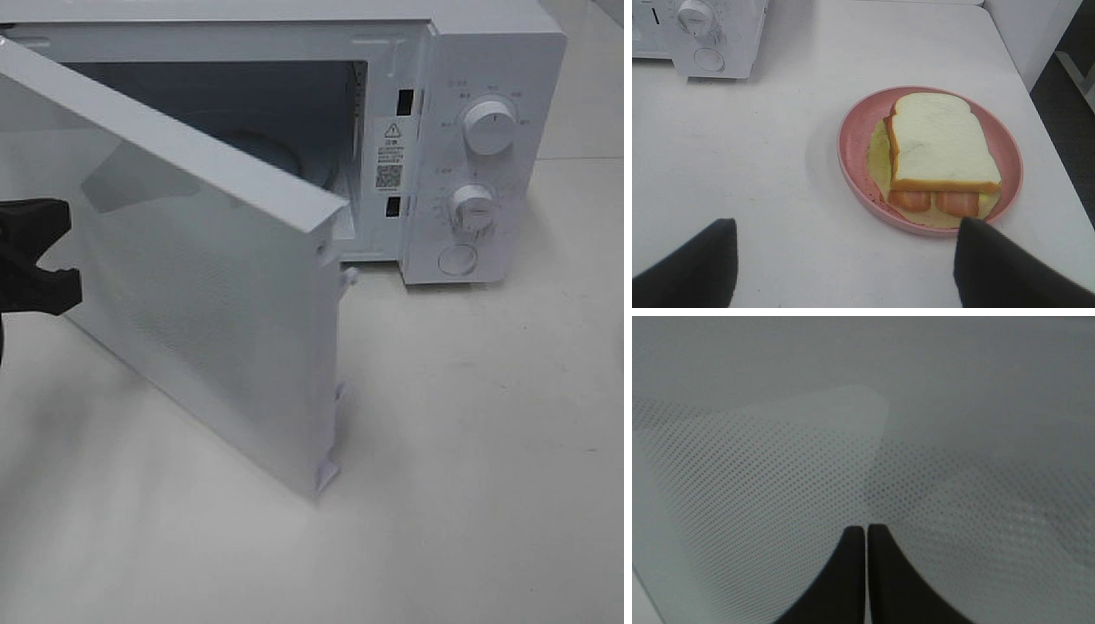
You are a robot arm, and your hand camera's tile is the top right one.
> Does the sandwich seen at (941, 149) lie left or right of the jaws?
right
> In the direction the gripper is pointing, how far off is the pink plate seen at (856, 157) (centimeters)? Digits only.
30.7
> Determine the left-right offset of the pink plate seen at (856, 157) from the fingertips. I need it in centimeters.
right by 1.7
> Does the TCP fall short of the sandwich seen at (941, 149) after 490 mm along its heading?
no
